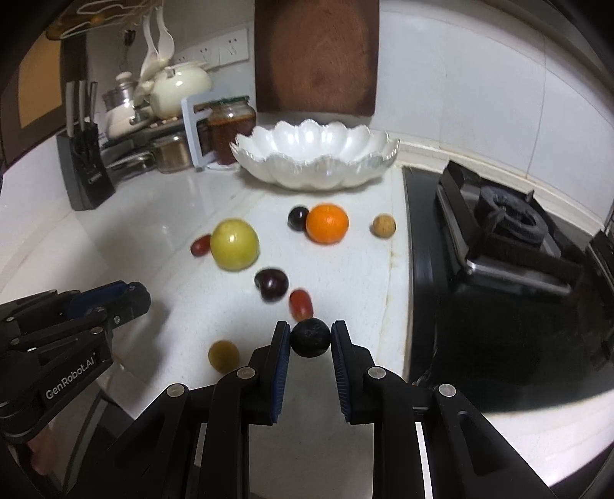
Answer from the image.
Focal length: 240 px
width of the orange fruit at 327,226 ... 4.3 centimeters
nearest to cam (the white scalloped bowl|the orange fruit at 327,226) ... the orange fruit
